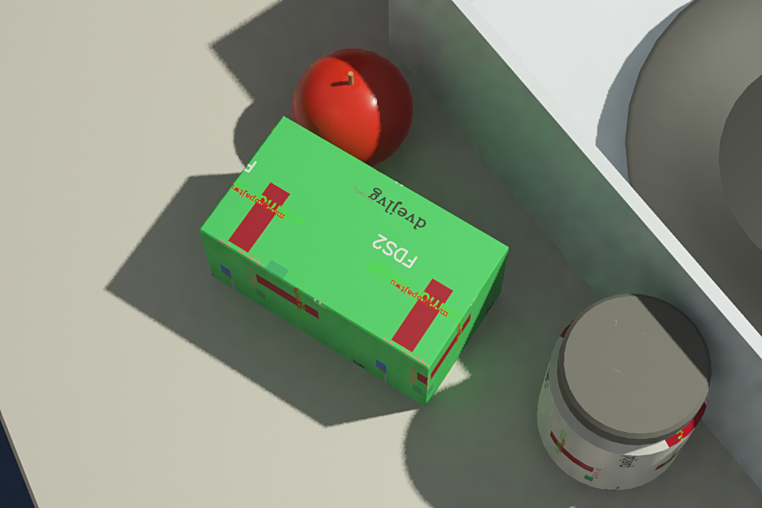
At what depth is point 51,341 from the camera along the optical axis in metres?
0.828

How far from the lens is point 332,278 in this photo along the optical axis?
769 millimetres

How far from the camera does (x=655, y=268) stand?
742 millimetres

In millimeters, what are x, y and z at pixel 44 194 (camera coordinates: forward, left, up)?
(858, 181, 32)

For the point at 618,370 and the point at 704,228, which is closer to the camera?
the point at 618,370

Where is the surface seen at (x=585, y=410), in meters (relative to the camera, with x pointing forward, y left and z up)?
(0.714, -0.091, -0.070)

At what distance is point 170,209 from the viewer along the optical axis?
0.855 meters

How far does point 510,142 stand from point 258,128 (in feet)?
0.482

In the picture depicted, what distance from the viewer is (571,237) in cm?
81.6

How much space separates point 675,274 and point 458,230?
4.41 inches

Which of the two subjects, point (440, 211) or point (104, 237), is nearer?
point (440, 211)

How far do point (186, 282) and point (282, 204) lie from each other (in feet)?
0.284

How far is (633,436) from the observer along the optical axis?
0.711 meters

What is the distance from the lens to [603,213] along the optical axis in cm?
75.7

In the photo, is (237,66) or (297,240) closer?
(297,240)

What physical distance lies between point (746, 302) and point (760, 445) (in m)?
0.085

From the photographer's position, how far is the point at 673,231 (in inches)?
32.52
